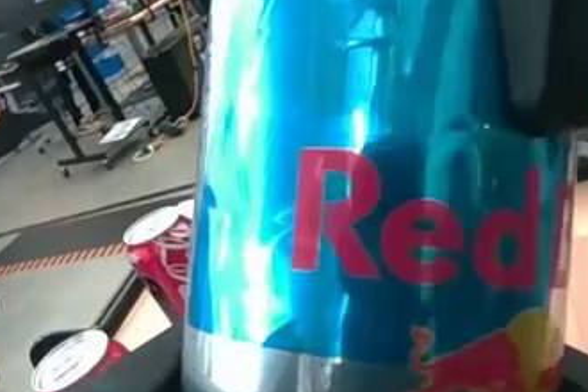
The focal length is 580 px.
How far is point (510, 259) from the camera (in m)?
0.068
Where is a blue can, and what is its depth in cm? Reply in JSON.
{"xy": [382, 250], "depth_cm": 6.6}
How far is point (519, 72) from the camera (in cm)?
6.5
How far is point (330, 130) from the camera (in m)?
0.067
